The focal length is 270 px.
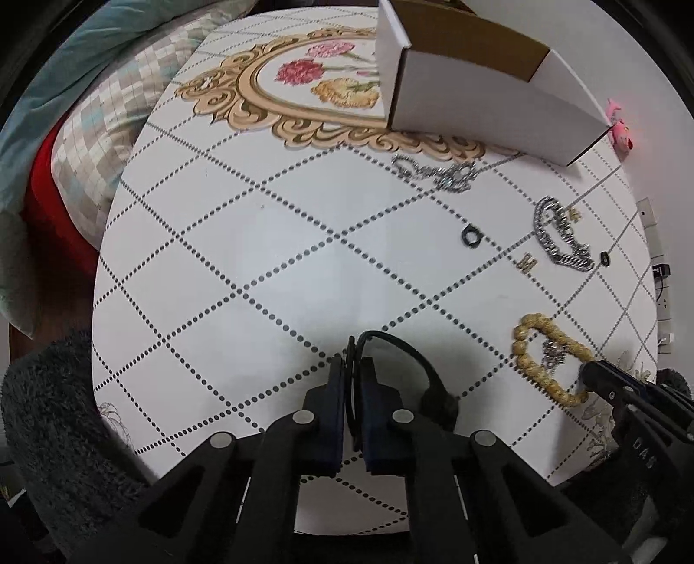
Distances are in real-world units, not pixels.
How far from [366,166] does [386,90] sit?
6.6 centimetres

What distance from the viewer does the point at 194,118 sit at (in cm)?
16.3

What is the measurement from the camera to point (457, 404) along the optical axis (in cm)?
13.3

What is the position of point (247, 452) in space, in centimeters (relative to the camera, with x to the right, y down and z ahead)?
(-3.1, 4.9, 6.8)

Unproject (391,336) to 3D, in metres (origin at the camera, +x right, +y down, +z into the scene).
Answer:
(0.023, 0.022, 0.141)

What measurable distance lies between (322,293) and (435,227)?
0.255 ft

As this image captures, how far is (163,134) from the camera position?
161 millimetres

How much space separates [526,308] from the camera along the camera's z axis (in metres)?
0.14

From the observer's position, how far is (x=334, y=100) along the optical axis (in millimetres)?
166

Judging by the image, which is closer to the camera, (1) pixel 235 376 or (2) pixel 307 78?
(1) pixel 235 376

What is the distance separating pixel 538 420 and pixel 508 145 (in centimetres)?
20.9

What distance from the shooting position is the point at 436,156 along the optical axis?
6.27 inches

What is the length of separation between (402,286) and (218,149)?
0.531 feet

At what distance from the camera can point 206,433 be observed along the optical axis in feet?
0.42

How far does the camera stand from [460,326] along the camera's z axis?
143 millimetres

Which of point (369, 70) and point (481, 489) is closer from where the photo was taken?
point (481, 489)

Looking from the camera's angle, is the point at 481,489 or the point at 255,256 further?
the point at 255,256

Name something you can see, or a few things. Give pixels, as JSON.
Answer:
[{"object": "black ring", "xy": [354, 391]}]
